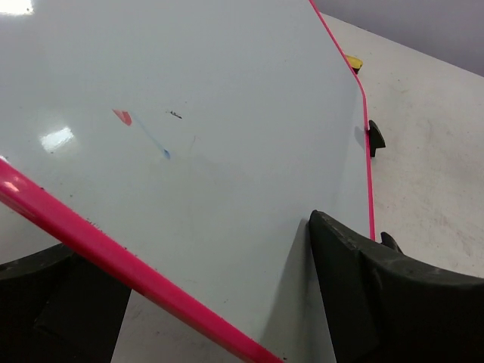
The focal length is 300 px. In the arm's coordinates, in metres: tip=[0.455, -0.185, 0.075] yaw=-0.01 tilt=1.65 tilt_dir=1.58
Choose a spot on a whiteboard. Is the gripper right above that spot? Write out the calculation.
Whiteboard: pixel (227, 113)
Where the gripper would land: (225, 217)
Offset right in the picture ~ -0.007 m
Offset up in the picture ~ 0.023 m
Picture right, in the arm's axes = (cos(yaw), sin(yaw)) = (cos(-0.01), sin(-0.01)) = (1.000, -0.010)
Picture up, in the arm's axes = (-sin(yaw), cos(yaw)) = (0.010, 1.000)
Move = offset right * picture right + offset up * picture up = -0.007 * (1.000, -0.010) + 0.023 * (0.010, 1.000) = (-0.007, 0.023) m
New position = tip + move = (0.455, -0.185) + (-0.007, 0.023) = (0.448, -0.162) m
Distance to move = sqrt((-0.007)**2 + 0.023**2) = 0.024 m
Lined up (within 0.02 m)? 0.024 >= 0.02, so no
